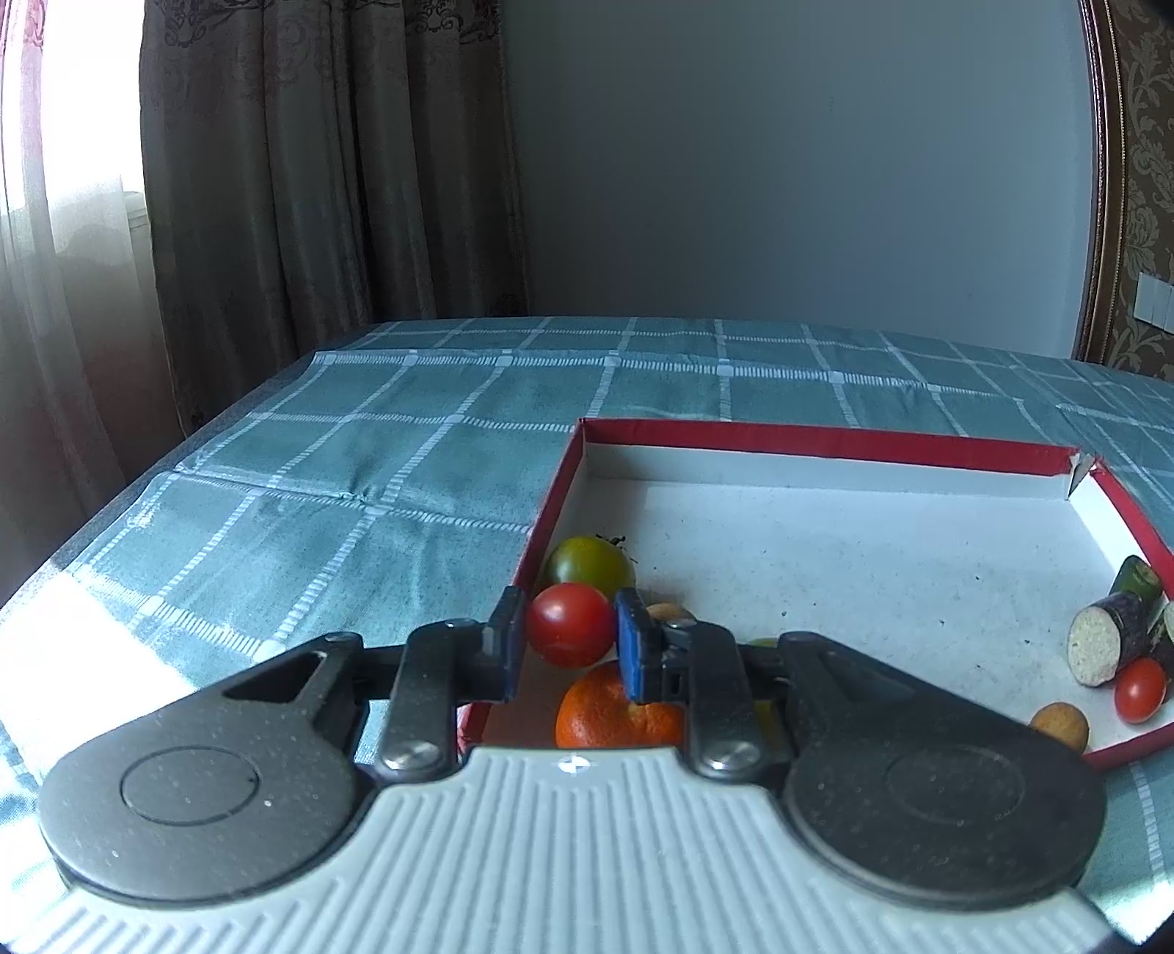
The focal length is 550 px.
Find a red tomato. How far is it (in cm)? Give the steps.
Location: (572, 617)
Edges: (571, 583), (571, 668)
Size in the image = 668 - 583 = 85 px
Physical size ≈ 2.2 cm
Distance from the camera = focal length * physical size / size in the image = 550 * 2.2 / 85 = 14.2 cm
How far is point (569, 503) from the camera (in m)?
0.252
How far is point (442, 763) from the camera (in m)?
0.060
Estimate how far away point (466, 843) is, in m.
0.046
